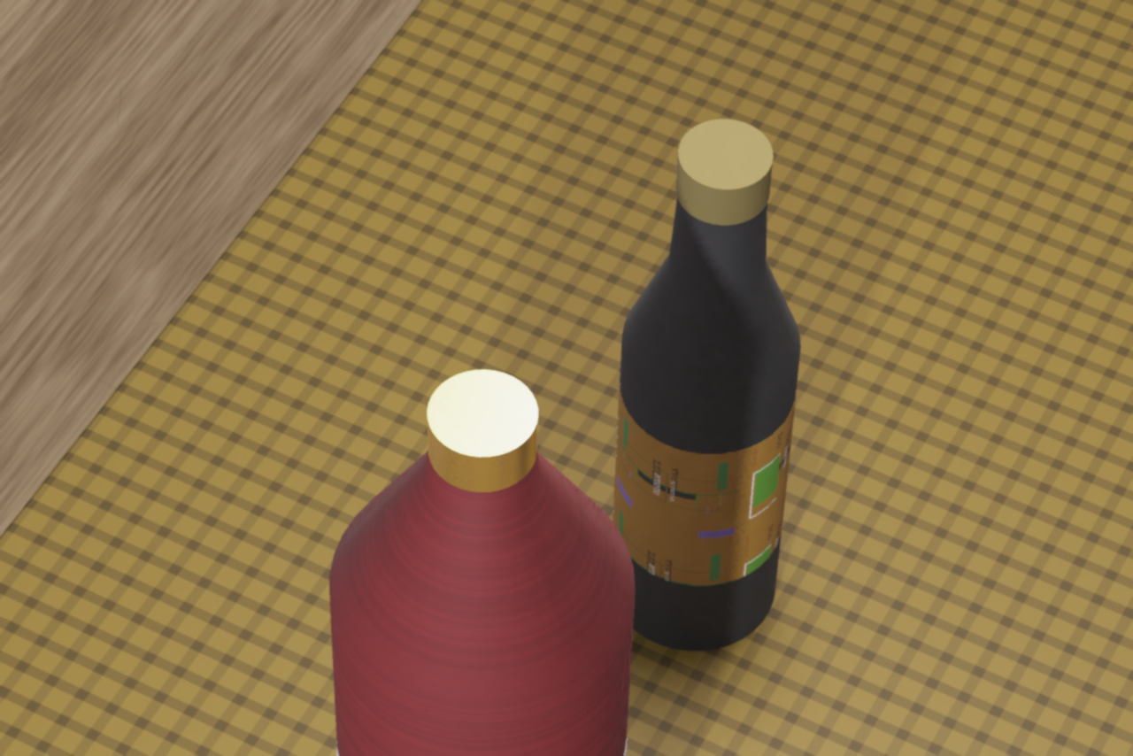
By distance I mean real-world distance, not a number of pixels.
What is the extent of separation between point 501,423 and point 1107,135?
21.95 inches

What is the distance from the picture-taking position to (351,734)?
3.688ft

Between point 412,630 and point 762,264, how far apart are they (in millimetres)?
229

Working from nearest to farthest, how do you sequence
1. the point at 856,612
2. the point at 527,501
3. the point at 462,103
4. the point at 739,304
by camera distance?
the point at 527,501 → the point at 739,304 → the point at 856,612 → the point at 462,103

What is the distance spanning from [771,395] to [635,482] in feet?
0.23

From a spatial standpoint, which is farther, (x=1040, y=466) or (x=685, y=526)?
(x=1040, y=466)

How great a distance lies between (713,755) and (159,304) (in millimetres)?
1109

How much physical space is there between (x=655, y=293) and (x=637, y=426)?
0.176 ft

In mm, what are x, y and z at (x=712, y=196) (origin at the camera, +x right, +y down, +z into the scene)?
(46, -57, 1206)

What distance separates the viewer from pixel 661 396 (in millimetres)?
1268

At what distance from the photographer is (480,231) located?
1.50 metres

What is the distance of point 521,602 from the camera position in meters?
1.06

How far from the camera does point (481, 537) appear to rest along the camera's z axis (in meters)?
1.05

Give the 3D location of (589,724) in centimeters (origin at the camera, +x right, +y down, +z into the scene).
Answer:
(0.7, 10.0, 110.5)

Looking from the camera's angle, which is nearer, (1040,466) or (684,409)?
(684,409)

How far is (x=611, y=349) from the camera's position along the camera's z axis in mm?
1460

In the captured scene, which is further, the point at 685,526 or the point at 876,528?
the point at 876,528

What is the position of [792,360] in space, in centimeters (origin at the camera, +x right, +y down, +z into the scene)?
(7.5, -0.6, 127.5)

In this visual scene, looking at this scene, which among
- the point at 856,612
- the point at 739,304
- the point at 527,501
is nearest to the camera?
the point at 527,501

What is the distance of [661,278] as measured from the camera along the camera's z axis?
49.49 inches

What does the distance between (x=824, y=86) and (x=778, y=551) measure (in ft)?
0.85

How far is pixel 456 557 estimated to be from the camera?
3.472ft

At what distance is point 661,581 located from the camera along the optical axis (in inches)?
52.94
